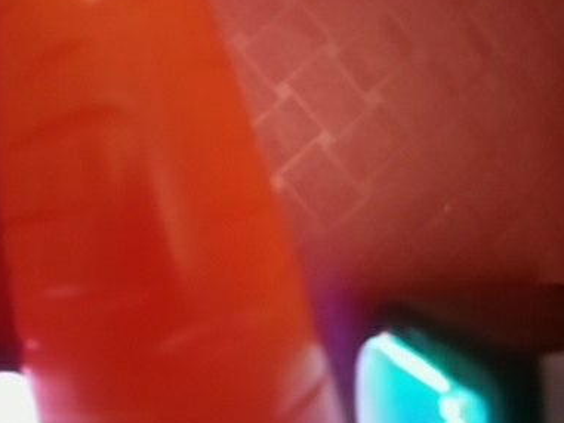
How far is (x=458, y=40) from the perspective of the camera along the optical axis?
7.0 cm

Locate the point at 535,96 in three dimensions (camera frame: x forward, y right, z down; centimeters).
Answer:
(7.3, 3.6, -1.6)

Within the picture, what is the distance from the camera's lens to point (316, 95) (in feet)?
0.221

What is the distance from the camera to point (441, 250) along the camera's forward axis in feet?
0.240

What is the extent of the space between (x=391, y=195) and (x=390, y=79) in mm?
16

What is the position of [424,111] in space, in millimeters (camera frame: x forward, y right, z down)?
(70, 19, -14)

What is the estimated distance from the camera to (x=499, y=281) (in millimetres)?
76

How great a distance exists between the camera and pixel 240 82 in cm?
6.5

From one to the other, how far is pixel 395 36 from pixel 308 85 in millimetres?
14

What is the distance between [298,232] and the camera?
2.70 inches

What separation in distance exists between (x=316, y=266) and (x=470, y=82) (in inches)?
1.31

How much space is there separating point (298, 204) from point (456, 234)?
0.92 inches

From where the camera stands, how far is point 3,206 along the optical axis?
0.192ft

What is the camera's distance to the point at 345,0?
0.218ft

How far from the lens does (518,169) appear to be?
0.242 ft

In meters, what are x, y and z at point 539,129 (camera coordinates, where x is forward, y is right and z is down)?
(0.074, 0.037, -0.012)

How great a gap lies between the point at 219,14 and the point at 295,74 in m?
0.013

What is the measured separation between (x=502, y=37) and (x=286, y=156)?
0.113 ft
